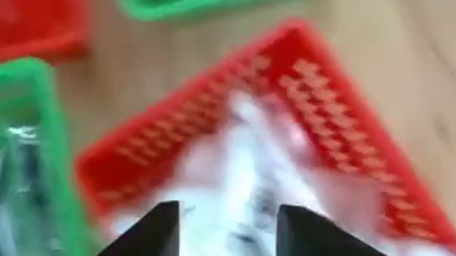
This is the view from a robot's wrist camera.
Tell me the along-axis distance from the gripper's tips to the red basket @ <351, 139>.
8.4 centimeters more.
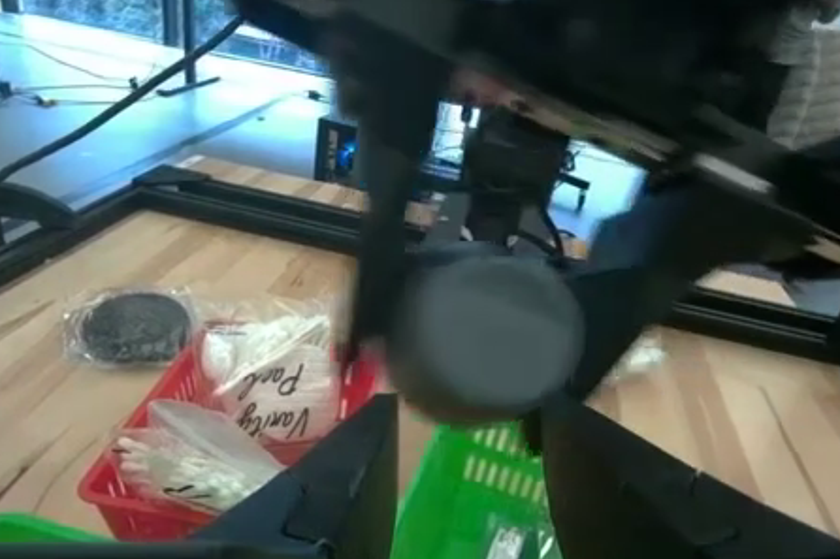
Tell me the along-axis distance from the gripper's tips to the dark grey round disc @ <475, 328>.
1.5 centimeters more.
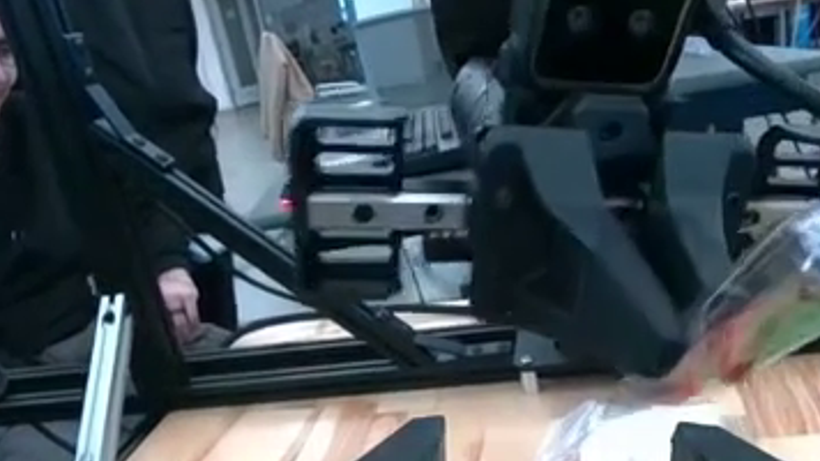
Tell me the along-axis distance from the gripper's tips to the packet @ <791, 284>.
2.9 centimeters more.
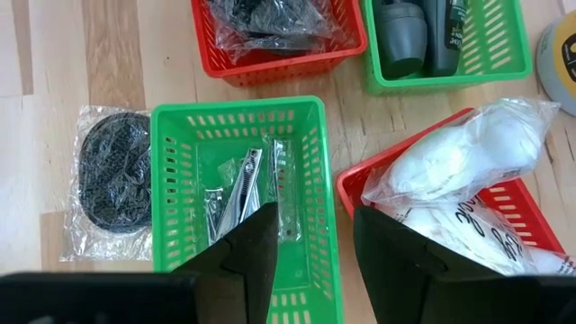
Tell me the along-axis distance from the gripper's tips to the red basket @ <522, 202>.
7.6 centimeters more.
